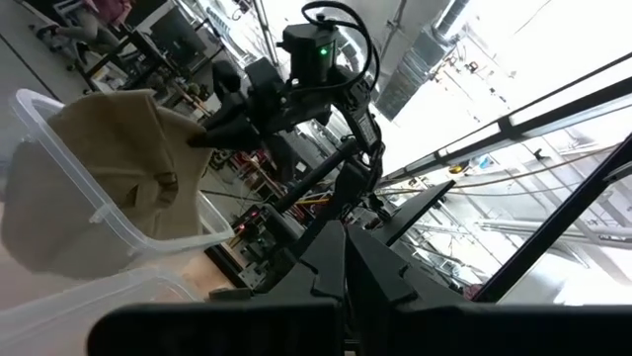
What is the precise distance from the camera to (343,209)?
2.327 feet

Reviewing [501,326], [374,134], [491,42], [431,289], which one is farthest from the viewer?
[491,42]

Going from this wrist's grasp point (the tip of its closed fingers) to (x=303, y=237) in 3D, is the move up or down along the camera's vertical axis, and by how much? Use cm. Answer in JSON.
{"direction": "down", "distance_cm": 11.5}

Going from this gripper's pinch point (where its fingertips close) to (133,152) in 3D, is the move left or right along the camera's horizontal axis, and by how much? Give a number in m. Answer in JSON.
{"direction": "left", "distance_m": 0.214}

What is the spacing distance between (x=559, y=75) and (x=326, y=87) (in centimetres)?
282.7

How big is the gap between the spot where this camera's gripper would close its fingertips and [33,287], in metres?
0.34

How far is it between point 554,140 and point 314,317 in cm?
336.0

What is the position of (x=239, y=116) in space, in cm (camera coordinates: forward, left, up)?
(40.7, 10.1, 8.2)

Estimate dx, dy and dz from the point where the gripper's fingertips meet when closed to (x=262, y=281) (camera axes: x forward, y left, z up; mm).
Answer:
(682, 151, -229)

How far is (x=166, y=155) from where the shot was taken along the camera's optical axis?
0.36 meters

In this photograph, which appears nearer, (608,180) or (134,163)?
(134,163)

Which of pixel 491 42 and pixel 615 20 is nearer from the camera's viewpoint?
pixel 615 20

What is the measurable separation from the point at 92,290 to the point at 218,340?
20.3 centimetres

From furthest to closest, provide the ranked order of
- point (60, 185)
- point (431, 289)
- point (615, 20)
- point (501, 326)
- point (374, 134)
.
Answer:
point (615, 20) → point (374, 134) → point (60, 185) → point (431, 289) → point (501, 326)

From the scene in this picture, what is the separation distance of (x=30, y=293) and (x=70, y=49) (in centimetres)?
460.3

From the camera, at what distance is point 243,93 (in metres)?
0.42

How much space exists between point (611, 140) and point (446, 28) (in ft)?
4.84

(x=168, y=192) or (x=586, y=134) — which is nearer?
(x=168, y=192)

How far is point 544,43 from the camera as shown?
2392 millimetres

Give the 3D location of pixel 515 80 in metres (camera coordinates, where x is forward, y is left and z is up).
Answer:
(2.769, -1.721, 0.877)

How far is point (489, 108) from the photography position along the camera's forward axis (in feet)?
10.01

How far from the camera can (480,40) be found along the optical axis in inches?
111.17

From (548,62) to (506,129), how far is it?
0.93 metres

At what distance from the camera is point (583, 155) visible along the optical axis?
2.50 metres

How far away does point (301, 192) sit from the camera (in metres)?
1.15

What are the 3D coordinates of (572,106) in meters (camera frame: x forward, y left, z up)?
(1.520, -1.218, 0.359)

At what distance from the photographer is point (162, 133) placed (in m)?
0.35
